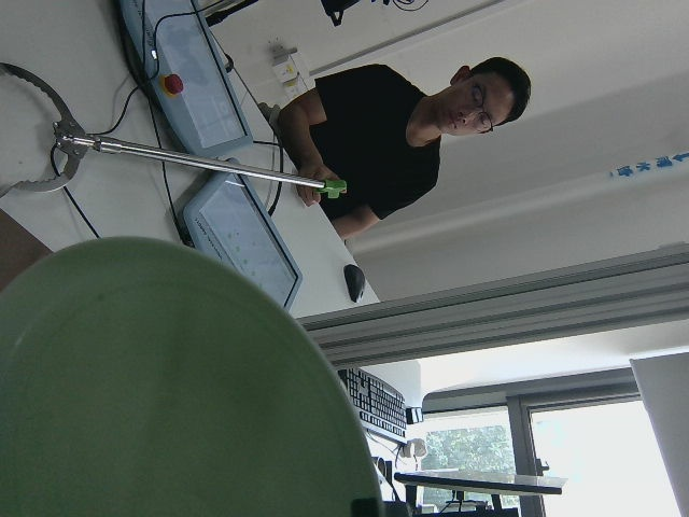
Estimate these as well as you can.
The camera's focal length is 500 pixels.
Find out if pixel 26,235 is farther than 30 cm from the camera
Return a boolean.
true
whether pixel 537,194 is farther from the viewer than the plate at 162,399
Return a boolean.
true
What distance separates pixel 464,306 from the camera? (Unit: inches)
around 16.7 in
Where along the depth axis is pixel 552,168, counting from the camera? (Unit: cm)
around 237.2 cm
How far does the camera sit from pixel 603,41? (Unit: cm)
around 202.9 cm
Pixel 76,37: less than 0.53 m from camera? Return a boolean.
false
